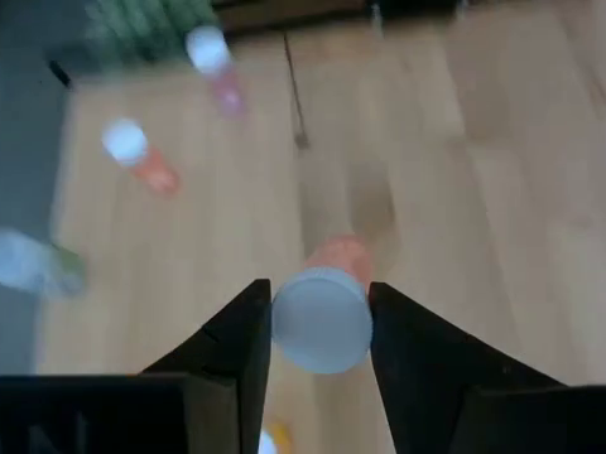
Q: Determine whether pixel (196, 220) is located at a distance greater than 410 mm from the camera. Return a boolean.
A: False
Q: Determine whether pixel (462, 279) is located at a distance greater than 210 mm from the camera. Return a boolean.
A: True
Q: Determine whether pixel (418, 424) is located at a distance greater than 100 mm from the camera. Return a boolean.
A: False
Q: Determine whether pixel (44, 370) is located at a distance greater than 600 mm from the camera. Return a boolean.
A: False
